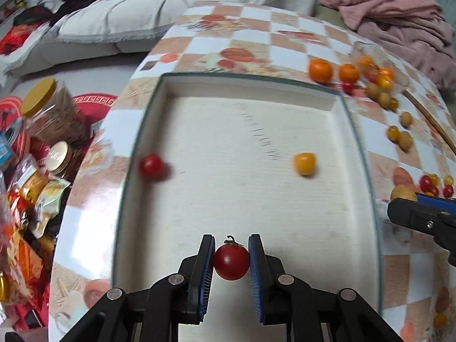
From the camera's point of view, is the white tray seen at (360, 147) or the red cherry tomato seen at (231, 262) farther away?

white tray

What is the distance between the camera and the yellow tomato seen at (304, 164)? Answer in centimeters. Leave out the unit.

17.5

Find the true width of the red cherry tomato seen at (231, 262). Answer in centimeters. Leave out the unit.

2.3

